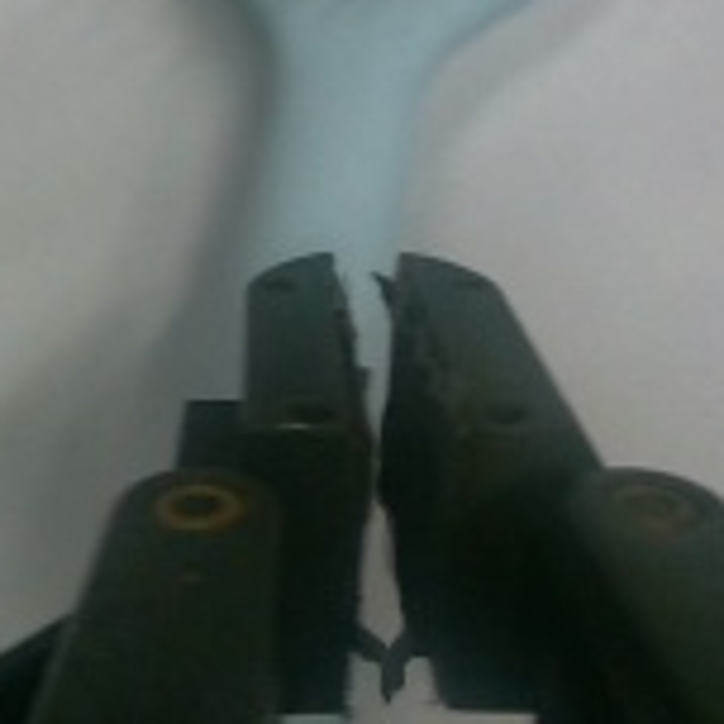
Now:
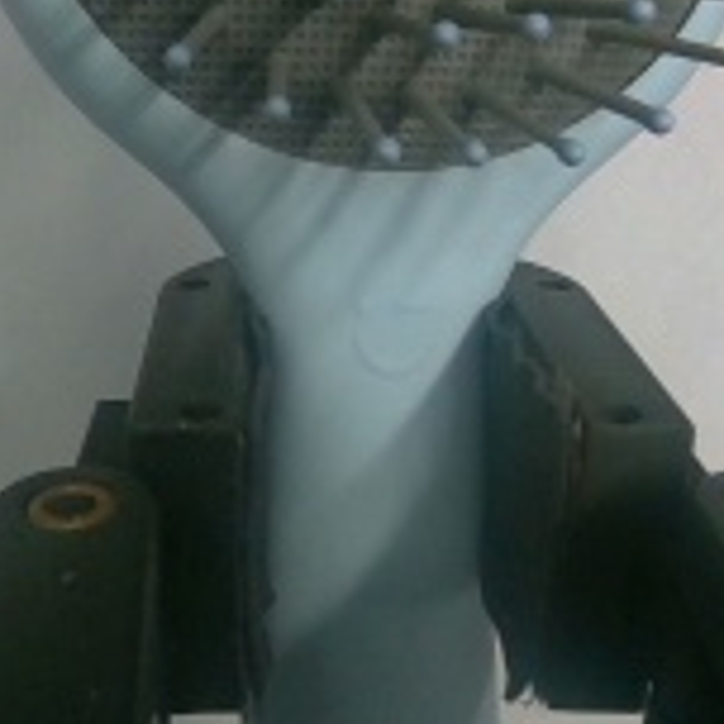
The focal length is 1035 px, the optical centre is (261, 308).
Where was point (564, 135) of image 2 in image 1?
moved
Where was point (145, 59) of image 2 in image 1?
moved
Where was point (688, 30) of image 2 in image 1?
moved
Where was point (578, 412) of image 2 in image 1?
on the gripper
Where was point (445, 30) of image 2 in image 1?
moved
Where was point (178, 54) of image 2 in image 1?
moved
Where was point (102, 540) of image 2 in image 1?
on the gripper
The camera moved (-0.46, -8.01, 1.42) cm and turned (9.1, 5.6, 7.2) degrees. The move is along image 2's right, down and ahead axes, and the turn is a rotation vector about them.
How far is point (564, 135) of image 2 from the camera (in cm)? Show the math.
Match in image 1: it moved, so can't triangulate
Depth: about 8.3 cm
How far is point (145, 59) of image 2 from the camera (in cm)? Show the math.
Match in image 1: it moved, so can't triangulate
Depth: about 8.2 cm
